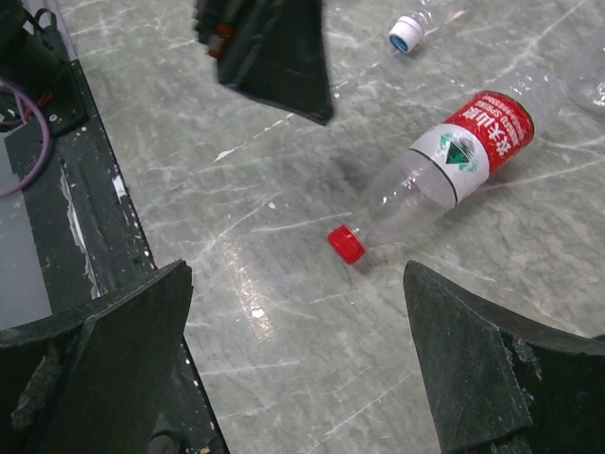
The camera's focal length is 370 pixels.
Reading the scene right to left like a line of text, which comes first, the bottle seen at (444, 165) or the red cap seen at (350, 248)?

the bottle

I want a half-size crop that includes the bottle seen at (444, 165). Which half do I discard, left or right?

left

